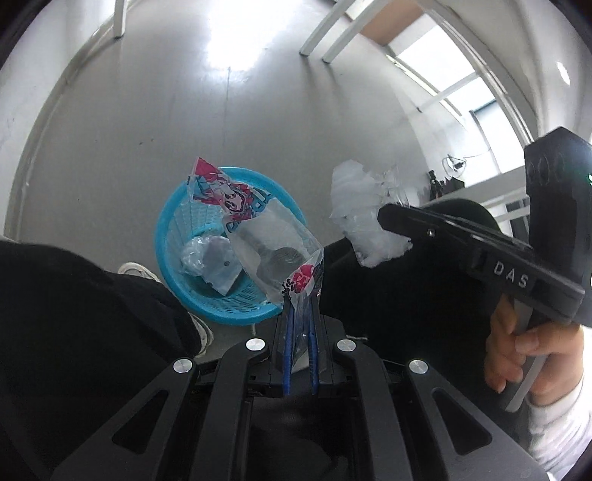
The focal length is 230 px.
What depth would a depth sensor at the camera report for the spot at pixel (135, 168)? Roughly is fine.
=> 529 millimeters
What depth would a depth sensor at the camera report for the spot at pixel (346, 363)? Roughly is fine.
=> 75 millimeters
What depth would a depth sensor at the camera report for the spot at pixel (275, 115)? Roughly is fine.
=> 790 millimeters
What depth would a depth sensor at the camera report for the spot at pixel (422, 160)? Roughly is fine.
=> 1238 millimeters
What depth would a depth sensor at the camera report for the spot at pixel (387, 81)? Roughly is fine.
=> 1392 millimeters
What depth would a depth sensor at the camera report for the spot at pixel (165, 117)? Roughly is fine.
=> 596 millimeters
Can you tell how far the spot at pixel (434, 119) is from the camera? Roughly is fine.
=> 1652 millimeters
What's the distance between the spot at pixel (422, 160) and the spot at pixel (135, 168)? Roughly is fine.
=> 1462 millimeters
